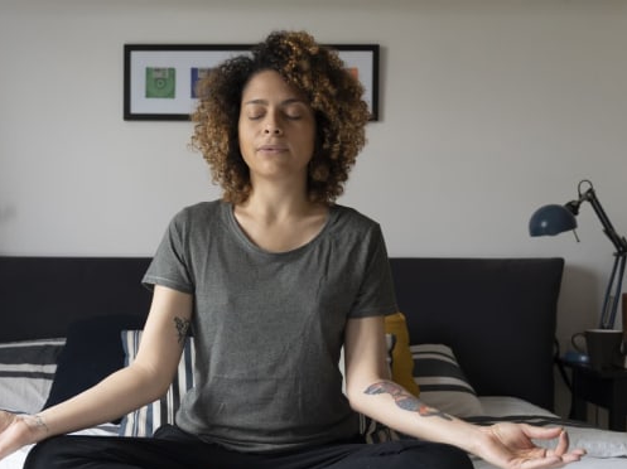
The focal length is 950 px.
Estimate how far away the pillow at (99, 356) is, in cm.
265.4
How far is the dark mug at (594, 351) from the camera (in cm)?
292.8
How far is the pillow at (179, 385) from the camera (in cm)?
231.1
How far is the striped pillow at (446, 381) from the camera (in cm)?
274.2
